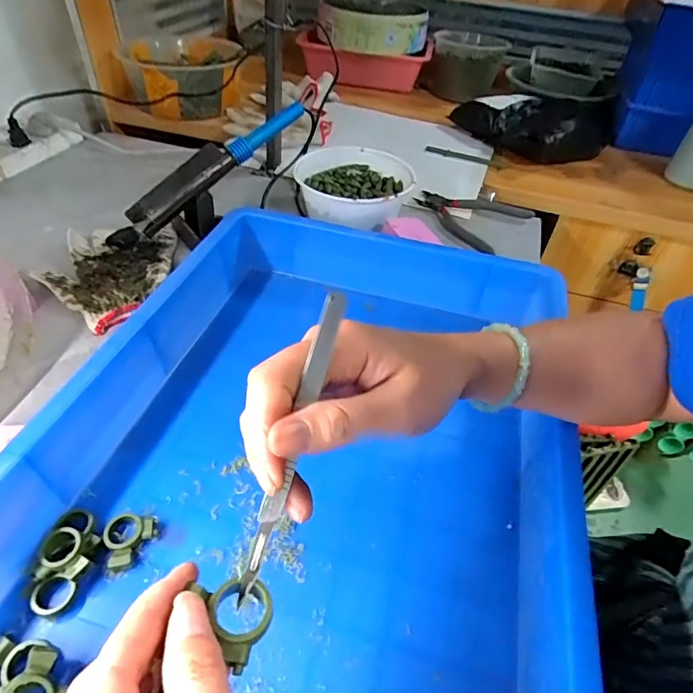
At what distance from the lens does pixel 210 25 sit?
4.049 ft

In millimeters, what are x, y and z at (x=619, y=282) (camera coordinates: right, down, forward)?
(500, -116, 833)

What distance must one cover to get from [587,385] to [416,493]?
15.2 cm

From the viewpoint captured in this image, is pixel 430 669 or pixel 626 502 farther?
pixel 626 502

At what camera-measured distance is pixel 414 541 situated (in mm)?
342

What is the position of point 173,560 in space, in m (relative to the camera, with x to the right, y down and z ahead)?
(-0.122, 0.151, 0.327)

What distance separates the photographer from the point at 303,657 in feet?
0.950

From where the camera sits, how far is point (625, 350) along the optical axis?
0.311m

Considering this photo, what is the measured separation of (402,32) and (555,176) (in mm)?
529

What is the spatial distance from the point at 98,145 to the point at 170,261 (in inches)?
14.61

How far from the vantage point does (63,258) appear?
570 mm

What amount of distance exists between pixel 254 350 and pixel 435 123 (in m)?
0.761

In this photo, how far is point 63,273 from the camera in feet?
1.816

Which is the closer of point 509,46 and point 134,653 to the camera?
point 134,653

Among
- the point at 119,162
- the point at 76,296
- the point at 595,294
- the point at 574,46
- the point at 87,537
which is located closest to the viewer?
the point at 87,537

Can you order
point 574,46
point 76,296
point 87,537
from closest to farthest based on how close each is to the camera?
point 87,537, point 76,296, point 574,46

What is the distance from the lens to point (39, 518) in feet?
1.064

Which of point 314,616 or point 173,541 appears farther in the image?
point 173,541

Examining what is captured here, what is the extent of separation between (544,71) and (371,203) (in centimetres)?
74.5

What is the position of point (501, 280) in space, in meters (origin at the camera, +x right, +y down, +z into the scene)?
(0.168, -0.071, 0.497)

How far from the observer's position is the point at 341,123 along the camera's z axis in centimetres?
95.3

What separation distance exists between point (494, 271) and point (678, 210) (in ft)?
1.663

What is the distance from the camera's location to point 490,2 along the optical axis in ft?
4.182
